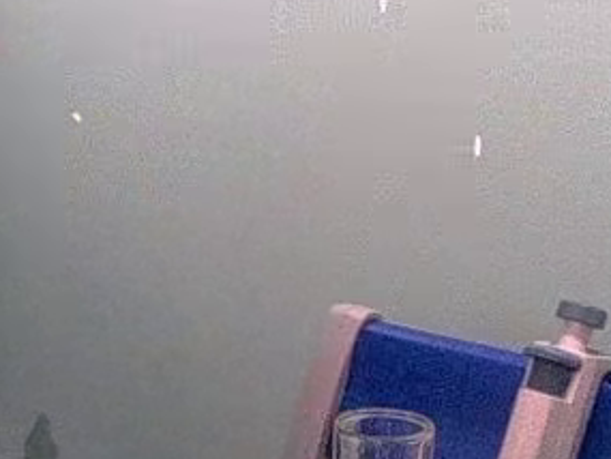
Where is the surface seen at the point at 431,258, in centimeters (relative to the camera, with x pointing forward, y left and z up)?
(50.6, -7.6, -1.8)

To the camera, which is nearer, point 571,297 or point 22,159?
point 571,297

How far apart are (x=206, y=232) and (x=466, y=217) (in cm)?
23.9

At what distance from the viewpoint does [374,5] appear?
542mm

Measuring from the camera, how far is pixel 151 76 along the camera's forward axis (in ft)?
2.33

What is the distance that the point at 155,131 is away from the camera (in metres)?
0.70

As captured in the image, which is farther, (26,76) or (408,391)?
(26,76)

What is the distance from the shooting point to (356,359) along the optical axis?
401mm

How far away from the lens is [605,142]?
430 millimetres

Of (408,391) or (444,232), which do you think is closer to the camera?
(408,391)

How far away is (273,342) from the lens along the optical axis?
604 mm

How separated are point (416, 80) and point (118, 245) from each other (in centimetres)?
33.8

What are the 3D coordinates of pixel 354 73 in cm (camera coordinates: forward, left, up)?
(55.3, -3.2, 9.9)

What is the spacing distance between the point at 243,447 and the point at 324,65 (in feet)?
0.93

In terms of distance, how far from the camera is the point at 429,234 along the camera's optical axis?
1.665 feet

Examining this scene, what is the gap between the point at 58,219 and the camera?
31.98 inches

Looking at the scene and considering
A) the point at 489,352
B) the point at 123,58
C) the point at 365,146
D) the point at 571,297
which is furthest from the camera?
the point at 123,58

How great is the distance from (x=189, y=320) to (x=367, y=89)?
244 millimetres

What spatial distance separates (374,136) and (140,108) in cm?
25.8

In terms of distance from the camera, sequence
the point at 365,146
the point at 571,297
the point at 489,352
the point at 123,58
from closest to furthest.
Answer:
the point at 489,352 → the point at 571,297 → the point at 365,146 → the point at 123,58

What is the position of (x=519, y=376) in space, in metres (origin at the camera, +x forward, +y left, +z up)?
(0.339, -0.088, -0.060)

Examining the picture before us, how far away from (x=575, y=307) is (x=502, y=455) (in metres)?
0.06

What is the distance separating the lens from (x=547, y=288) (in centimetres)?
45.0
